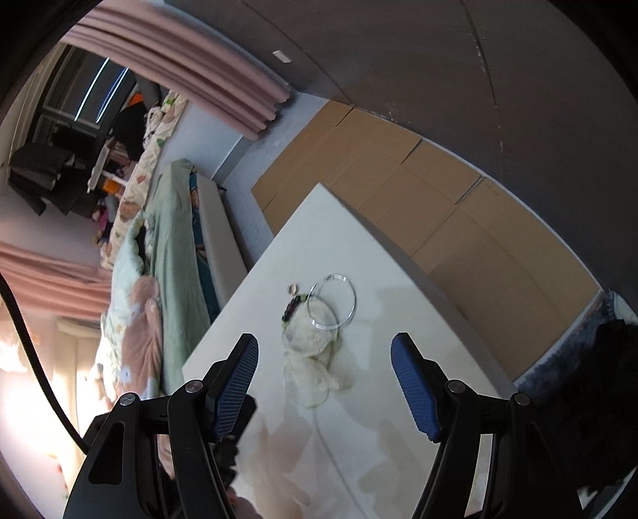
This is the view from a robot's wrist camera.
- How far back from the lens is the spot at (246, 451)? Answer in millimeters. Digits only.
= 257
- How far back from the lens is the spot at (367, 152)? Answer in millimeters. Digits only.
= 814
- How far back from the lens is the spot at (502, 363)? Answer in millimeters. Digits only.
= 421
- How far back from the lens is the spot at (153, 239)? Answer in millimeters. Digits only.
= 807
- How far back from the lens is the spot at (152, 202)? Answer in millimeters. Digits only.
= 1144
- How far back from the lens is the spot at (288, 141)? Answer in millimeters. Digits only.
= 1178
